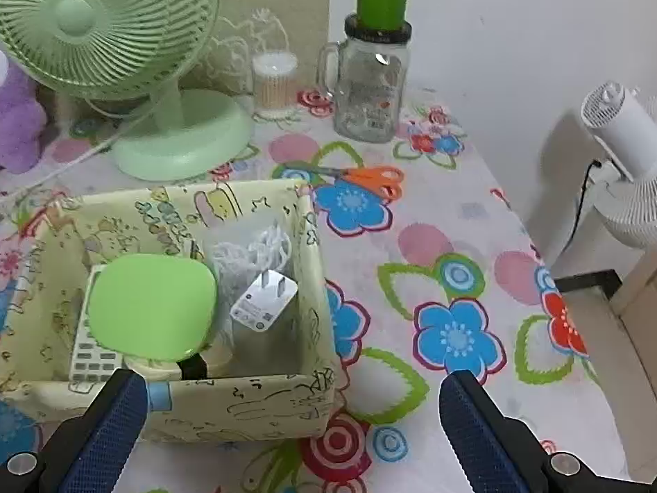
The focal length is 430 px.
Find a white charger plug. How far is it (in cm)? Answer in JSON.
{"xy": [261, 307], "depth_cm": 27.2}
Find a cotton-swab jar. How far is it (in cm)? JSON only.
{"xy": [275, 84], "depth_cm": 47.7}
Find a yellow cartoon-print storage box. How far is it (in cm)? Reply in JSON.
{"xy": [240, 410], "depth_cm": 21.3}
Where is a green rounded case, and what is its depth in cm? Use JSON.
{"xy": [153, 302], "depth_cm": 27.5}
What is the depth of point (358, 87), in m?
0.431
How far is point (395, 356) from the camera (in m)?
0.316
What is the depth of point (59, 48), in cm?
28.2
